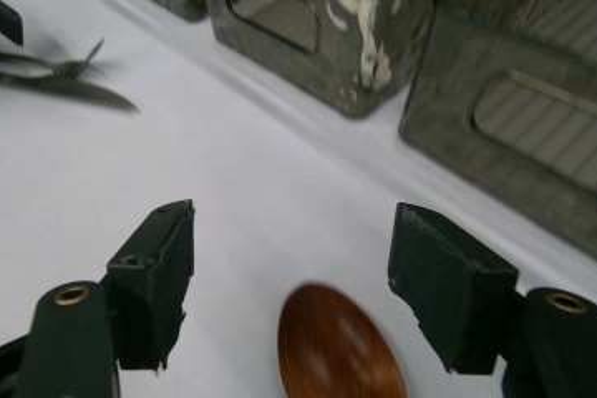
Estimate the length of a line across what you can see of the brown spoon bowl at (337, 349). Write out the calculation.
True size ≈ 4.0 cm
Edges: (277, 339), (383, 339)
Apparent size = 383 − 277 = 106 px
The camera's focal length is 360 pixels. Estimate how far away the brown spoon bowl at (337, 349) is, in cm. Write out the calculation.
Distance from the camera = focal length × true size / apparent size = 360 × 4.0 / 106 = 13.6 cm
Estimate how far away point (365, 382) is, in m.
0.131
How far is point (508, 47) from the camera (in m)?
0.131
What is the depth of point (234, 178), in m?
0.205
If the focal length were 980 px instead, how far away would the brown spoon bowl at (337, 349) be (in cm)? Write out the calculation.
Distance from the camera = focal length × true size / apparent size = 980 × 4.0 / 106 = 37.0 cm
